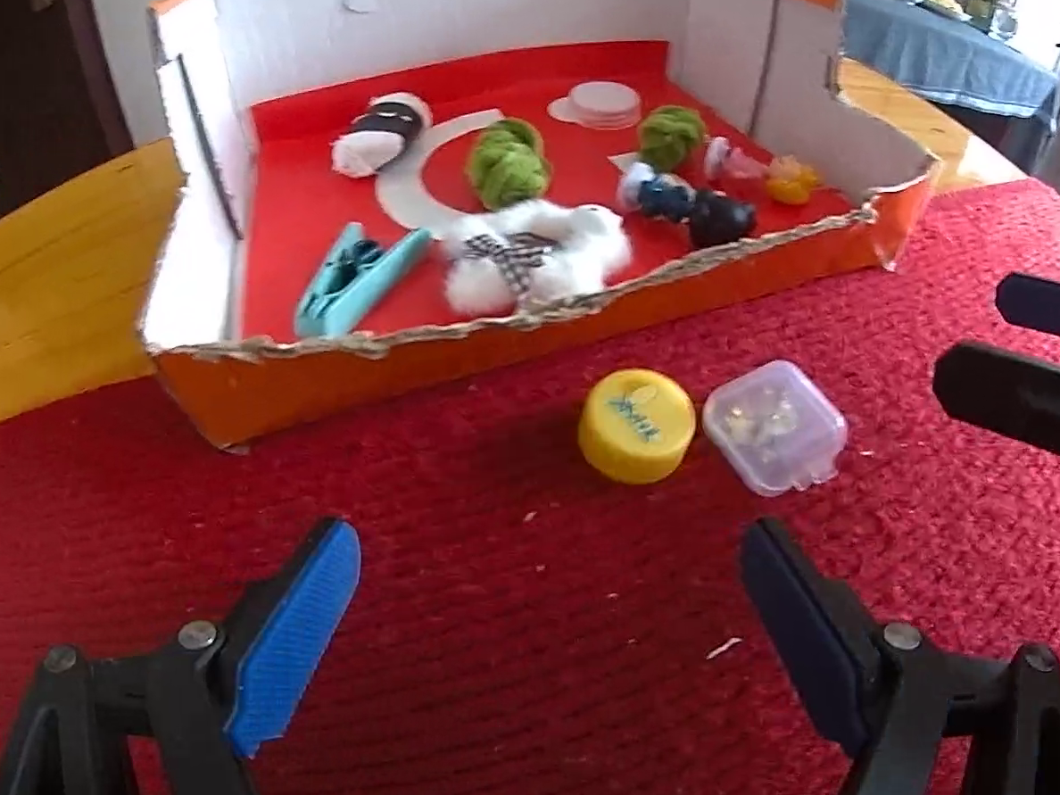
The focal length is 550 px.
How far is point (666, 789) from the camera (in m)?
0.092
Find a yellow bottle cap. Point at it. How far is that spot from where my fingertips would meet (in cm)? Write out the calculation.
Where the fingertips would meet: at (547, 518), depth ≈ 13.1 cm
Yellow bottle cap: at (639, 424), depth ≈ 13.8 cm
Ahead = object depth - fingertip depth = 13.8 - 13.1 = 0.7 cm
Right of the fingertips ≈ 2.3 cm
Down from the fingertips ≈ -2.3 cm
Distance = sqrt(ahead^2 + right^2 + down^2) = sqrt(0.7^2 + 2.3^2 + (-2.3)^2) = 3.3 cm
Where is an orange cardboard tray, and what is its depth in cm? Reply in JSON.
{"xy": [262, 382], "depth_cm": 11.9}
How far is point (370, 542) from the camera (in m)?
0.128
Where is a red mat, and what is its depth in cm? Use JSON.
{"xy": [548, 650], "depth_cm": 11.3}
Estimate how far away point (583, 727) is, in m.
0.102
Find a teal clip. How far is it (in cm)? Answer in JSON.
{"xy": [360, 284], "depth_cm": 15.9}
